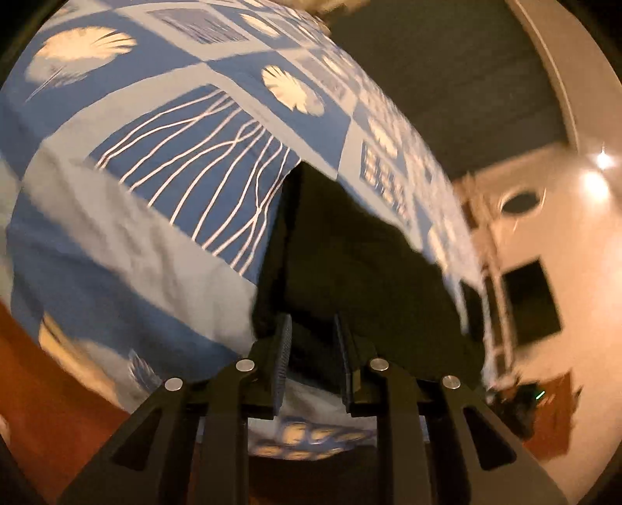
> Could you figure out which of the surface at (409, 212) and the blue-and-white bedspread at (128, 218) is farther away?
The surface at (409, 212).
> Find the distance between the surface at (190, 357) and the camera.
12.1 centimetres.
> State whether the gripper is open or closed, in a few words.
It is open.
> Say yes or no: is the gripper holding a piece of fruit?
No.
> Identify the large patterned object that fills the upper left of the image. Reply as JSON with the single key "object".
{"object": "bed with a patterned bedspread"}
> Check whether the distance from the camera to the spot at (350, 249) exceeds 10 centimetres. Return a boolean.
True
